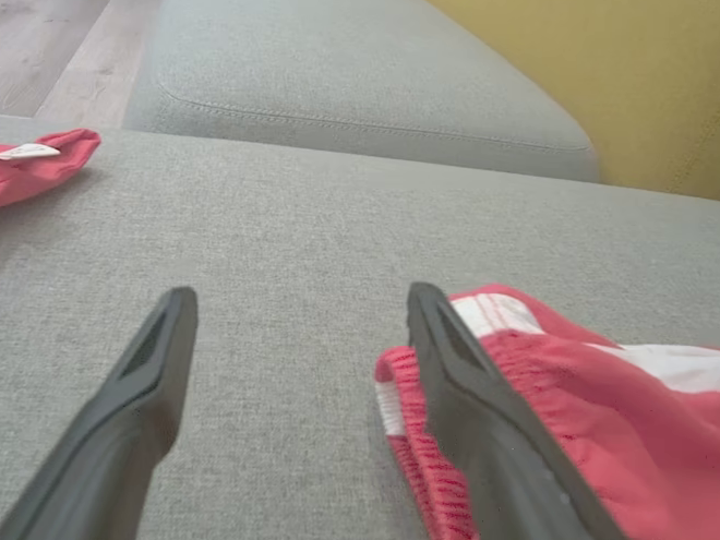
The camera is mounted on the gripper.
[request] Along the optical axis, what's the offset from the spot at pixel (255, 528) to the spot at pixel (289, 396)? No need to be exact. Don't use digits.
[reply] four centimetres
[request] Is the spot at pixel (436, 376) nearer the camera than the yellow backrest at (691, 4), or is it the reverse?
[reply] the spot at pixel (436, 376)
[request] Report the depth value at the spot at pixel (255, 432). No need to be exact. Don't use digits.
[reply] nineteen centimetres
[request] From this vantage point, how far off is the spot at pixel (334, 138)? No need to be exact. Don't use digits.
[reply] fifty-five centimetres
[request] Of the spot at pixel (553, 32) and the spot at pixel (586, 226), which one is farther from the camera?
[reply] the spot at pixel (553, 32)
